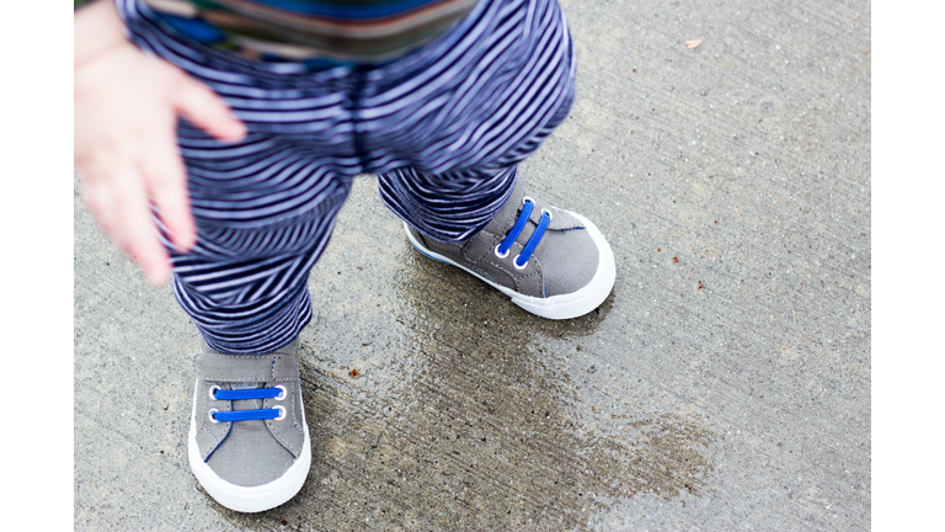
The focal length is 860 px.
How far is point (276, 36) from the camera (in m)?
0.268
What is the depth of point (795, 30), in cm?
58.0
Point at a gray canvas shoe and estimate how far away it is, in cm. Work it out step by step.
Position in the image: (534, 257)
Edge pixels: (404, 225), (613, 275)
Size in pixels = sqrt((613 - 404)**2 + (275 - 225)**2) = 215 px
True size ~ 12.7 cm
Distance = focal length * true size / size in pixels = 860 * 12.7 / 215 = 50.8 cm
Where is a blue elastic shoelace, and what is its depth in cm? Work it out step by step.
Position in the image: (518, 230)
Edge pixels: (516, 265), (534, 203)
Size in pixels = sqrt((534 - 516)**2 + (265 - 203)**2) = 65 px
True size ~ 3.7 cm
Distance = focal length * true size / size in pixels = 860 * 3.7 / 65 = 49.0 cm
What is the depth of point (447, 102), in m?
0.304
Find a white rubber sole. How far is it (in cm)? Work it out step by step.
Position in the image: (561, 301)
Edge pixels: (414, 246), (613, 286)
Size in pixels = sqrt((613 - 414)**2 + (286 - 246)**2) = 203 px
True size ~ 12.1 cm
Distance = focal length * true size / size in pixels = 860 * 12.1 / 203 = 51.3 cm
